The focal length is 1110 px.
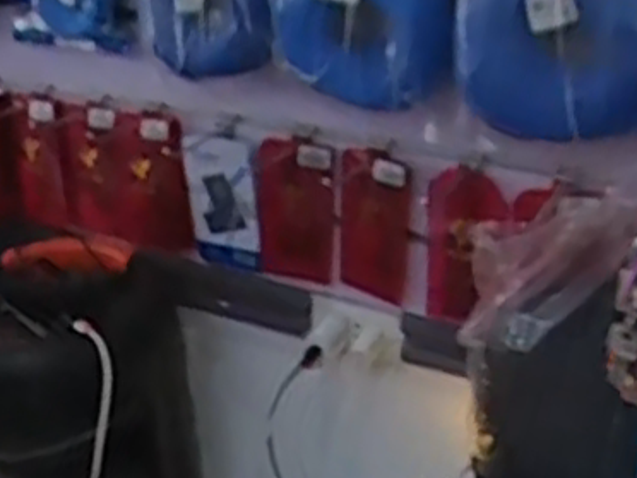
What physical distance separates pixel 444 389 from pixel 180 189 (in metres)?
0.35

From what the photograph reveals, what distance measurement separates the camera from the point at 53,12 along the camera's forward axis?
113.7 cm

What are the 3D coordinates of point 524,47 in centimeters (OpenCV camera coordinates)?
(16.2, -15.1, 86.9)

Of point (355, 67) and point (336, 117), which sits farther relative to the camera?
point (336, 117)

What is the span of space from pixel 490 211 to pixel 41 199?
52.8cm

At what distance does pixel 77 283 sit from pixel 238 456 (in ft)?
0.99

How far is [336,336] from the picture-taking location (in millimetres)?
1241

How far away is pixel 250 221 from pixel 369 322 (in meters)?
0.17

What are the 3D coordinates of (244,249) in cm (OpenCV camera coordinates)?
(-8.2, 1.1, 121.8)

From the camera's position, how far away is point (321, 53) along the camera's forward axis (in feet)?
3.16

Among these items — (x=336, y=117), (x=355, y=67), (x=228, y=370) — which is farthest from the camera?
(x=228, y=370)

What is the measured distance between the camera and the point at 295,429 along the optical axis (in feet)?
3.89

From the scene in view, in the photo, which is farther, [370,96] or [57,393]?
[57,393]

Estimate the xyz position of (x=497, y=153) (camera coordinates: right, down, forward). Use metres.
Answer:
(0.161, -0.077, 0.994)

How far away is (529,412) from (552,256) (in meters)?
0.25

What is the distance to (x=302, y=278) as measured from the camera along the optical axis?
1.21 meters

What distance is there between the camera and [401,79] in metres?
0.93

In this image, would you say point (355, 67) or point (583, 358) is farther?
point (583, 358)

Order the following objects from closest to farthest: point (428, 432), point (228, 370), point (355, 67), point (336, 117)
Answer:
point (355, 67) < point (336, 117) < point (428, 432) < point (228, 370)

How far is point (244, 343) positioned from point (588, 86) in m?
0.59

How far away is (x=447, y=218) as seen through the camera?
3.592 ft

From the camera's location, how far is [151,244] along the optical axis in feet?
4.18

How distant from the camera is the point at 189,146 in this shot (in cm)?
117.0
